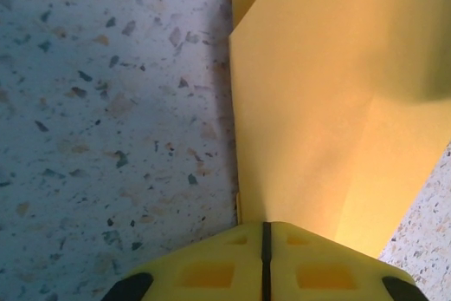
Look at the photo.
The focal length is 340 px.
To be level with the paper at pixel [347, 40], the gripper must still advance 2.3 cm.
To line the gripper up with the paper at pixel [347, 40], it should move 2.1 cm right and 4.9 cm up.
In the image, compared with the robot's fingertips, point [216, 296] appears lower.
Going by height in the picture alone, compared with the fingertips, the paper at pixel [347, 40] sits higher.
